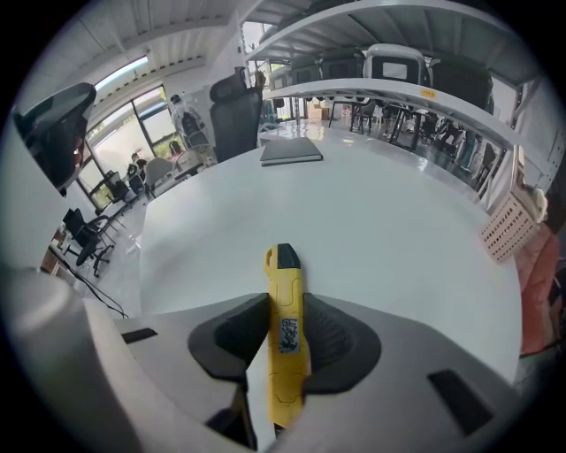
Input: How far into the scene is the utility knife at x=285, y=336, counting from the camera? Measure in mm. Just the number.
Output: 92
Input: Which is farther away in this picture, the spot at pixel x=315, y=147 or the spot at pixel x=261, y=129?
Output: spot at pixel x=261, y=129
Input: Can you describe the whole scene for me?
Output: A gripper with dark fingertips is holding a yellow tool over a white table, with a dark flat notebook-like item farther back and a pale woven basket off to the right. Behind the table are office chairs, large windows and white metal shelving. The view is rounded and dark at the corners, as with a fisheye lens.
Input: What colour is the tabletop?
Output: The tabletop is white.
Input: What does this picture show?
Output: It shows a gripper holding a yellow utility knife at a white table in a bright workspace with chairs and shelves.
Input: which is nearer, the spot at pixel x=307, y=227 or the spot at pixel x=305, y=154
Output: spot at pixel x=307, y=227
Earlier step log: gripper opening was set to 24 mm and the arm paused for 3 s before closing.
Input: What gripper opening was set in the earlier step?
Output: The gripper opening was set to 24 mm.
